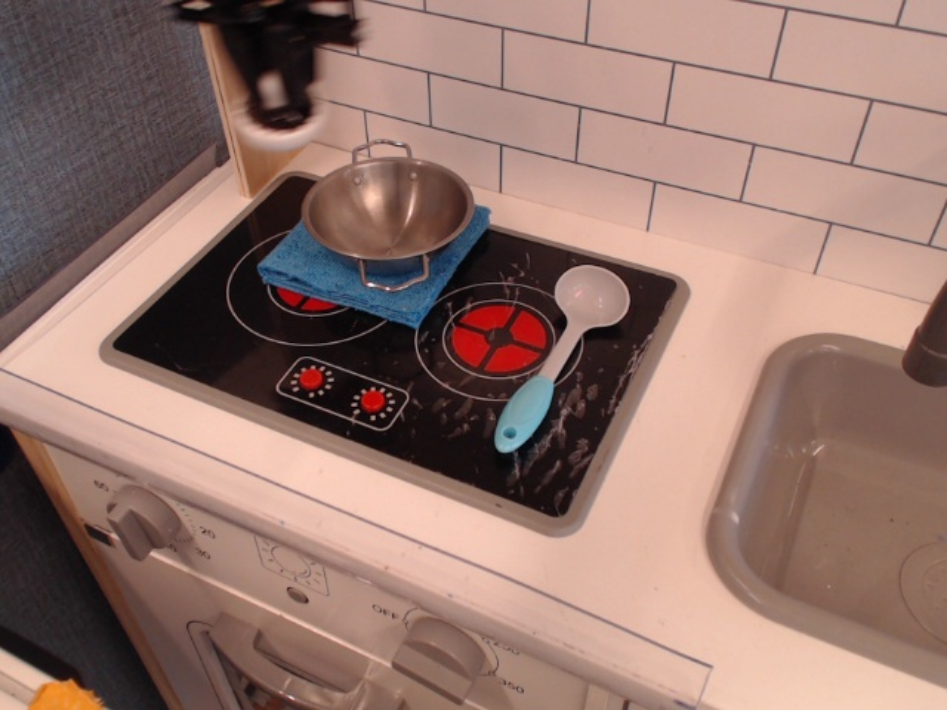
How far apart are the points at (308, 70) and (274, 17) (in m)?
0.040
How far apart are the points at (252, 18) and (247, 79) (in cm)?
3.3
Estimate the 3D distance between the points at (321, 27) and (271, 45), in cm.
2.7
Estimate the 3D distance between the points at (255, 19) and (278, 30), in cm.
2.1
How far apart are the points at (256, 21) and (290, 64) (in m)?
0.026
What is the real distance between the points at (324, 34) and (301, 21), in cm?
1.3
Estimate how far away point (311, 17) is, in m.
0.430
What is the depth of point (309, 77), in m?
0.471
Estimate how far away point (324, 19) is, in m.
0.429
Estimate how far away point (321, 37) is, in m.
0.432
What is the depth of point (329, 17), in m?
0.430
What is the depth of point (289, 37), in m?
0.426
